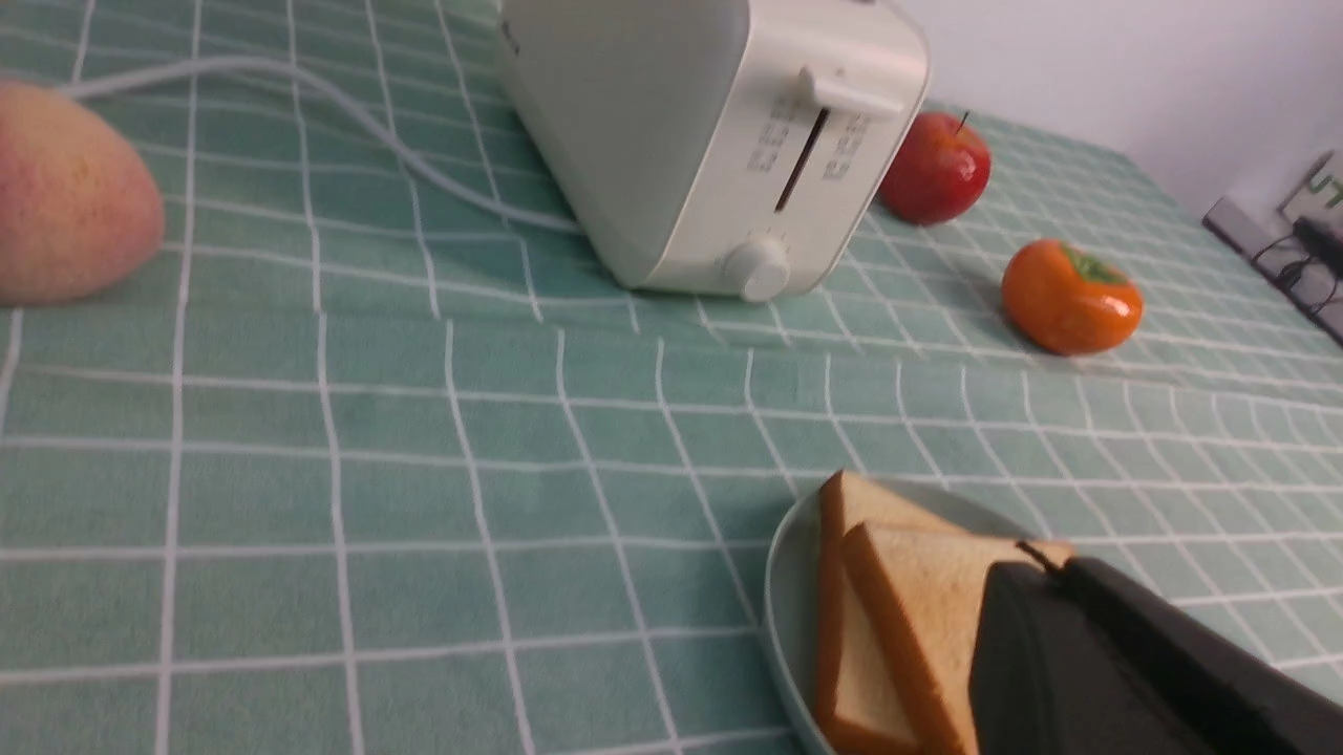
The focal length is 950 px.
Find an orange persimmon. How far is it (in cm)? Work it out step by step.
Location: (1070, 297)
Edge pixels: (1005, 270), (1131, 333)
Size in pixels = sqrt((1131 - 1005)^2 + (333 - 270)^2) = 141 px
True size: about 8.4 cm
Depth = focal length * true size / size in pixels = 950 * 8.4 / 141 = 56.6 cm
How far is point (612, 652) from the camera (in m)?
0.320
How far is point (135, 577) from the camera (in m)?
0.274
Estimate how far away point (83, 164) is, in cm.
30.8
